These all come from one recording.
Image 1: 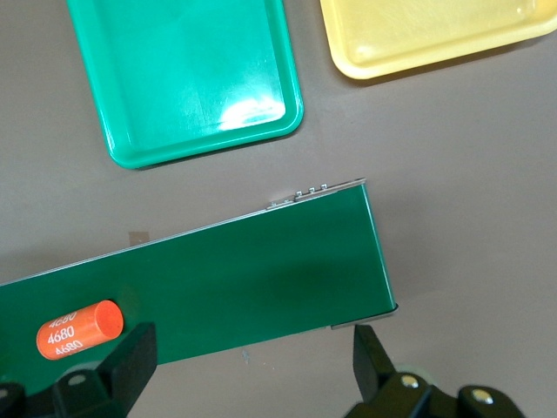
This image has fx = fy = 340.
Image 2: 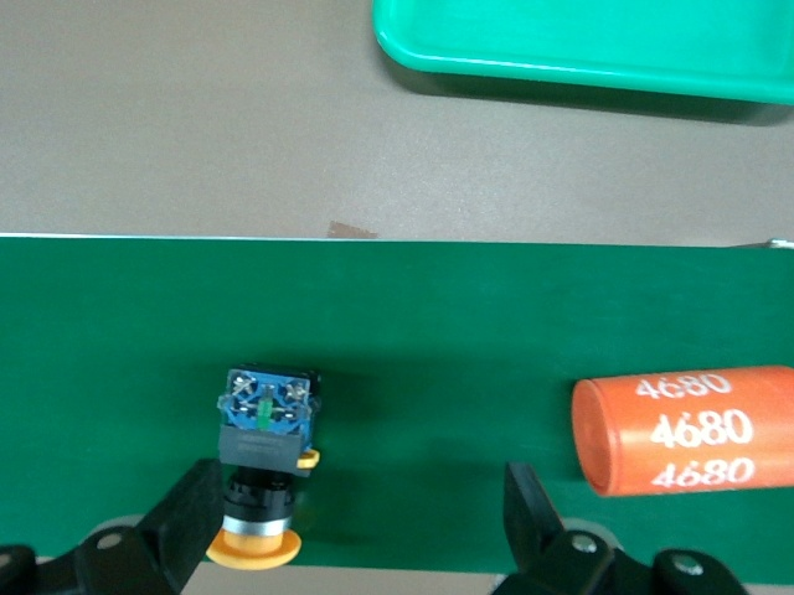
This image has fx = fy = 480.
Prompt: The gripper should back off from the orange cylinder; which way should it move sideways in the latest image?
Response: left

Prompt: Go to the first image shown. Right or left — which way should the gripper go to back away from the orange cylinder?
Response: right

